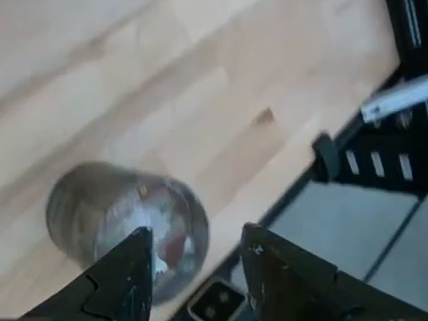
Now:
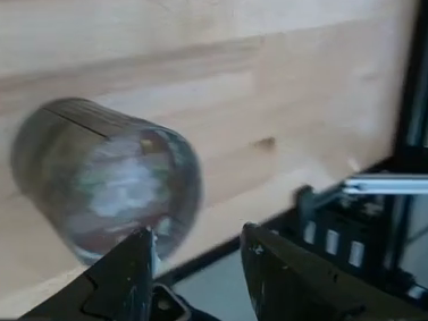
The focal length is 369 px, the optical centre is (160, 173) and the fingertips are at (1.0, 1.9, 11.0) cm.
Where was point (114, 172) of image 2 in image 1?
[127, 224]
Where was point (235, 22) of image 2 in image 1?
[187, 32]
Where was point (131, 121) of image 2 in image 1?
[124, 179]
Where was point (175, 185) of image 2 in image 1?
[183, 208]
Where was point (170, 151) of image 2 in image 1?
[167, 186]
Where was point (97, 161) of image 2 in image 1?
[109, 223]
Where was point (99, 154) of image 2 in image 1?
[109, 217]
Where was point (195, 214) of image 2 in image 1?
[209, 228]
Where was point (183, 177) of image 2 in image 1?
[186, 201]
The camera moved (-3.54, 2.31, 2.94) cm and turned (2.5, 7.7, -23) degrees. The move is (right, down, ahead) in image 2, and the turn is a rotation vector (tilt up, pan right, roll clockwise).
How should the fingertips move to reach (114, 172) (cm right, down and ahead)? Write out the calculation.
In image 1: (127, 224)
Lens distortion: small
With the camera's turn undone = (127, 224) rotated by (-2.5, -7.7, 23) degrees = (56, 214)
Parallax in x = 56 - 114 = -58 px
Pixels from centre = 56 - 160 = -104 px
Depth = (focal length · move right - pixels from centre · move ahead) / parallax = (369 · (-3.54) - (-104) · 2.94) / (-58) = (-1306.26 - (-305.76)) / (-58) = -1000.5 / (-58) = 17.2 cm
Right of the camera = (x - centre x) · depth / focal length = (114 - 160) · 17.2 / 369 = -2.1 cm
Down from the camera = (y - centre y) · depth / focal length = (172 - 173) · 17.2 / 369 = 0.0 cm
From the fingertips = (right, down, depth) - fingertips = (-2.1, 0.0, 17.2) - (1.0, 1.9, 11.0) = (-3.1, -1.9, 6.2) cm
Would the fingertips close on that exact spot? no
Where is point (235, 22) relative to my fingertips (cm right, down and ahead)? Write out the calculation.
In image 1: (187, 32)
Lens distortion: small
With the camera's turn undone = (187, 32) rotated by (-2.5, -7.7, 23) degrees = (187, 63)
Parallax in x = 187 - 235 = -48 px
Pixels from centre = 187 - 160 = 27 px
Depth = (focal length · move right - pixels from centre · move ahead) / parallax = (369 · (-3.54) - 27 · 2.94) / (-48) = (-1306.26 - 79.38) / (-48) = -1385.64 / (-48) = 28.9 cm
Right of the camera = (x - centre x) · depth / focal length = (235 - 160) · 28.9 / 369 = 5.9 cm
Down from the camera = (y - centre y) · depth / focal length = (22 - 173) · 28.9 / 369 = -11.8 cm
From the fingertips = (right, down, depth) - fingertips = (5.9, -11.8, 28.9) - (1.0, 1.9, 11.0) = (4.9, -13.7, 17.9) cm
Would the fingertips close on that exact spot? no
